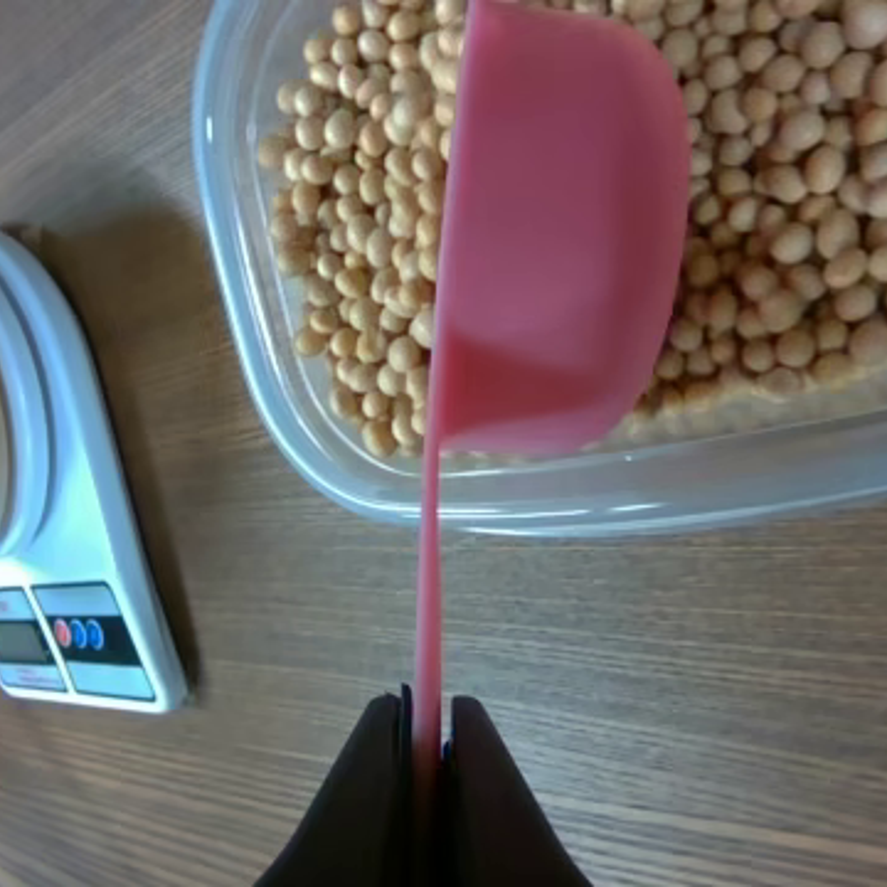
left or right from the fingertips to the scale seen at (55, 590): Left.
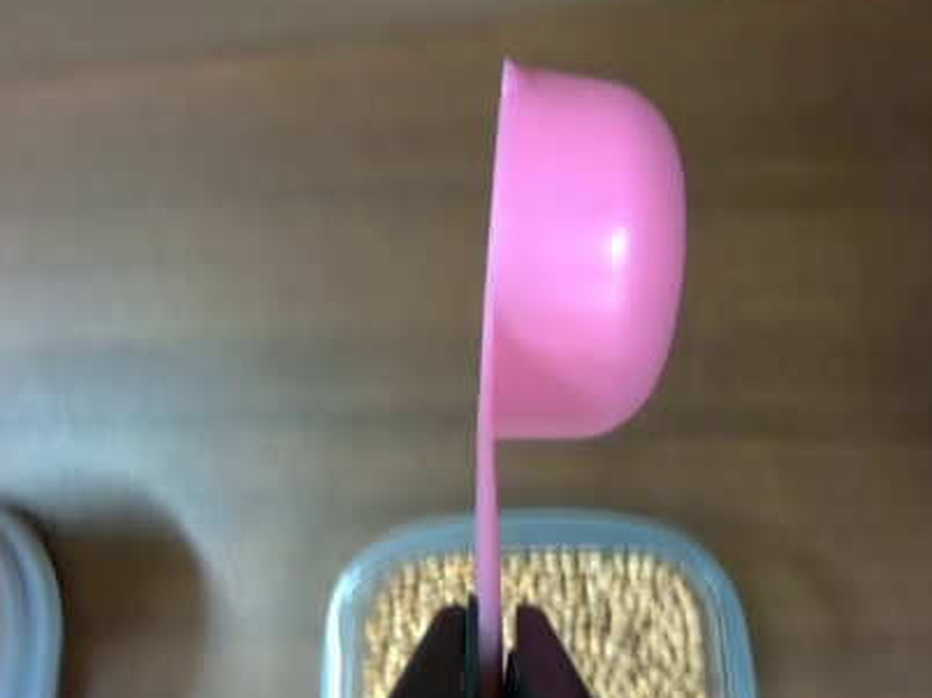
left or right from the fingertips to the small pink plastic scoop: Right.
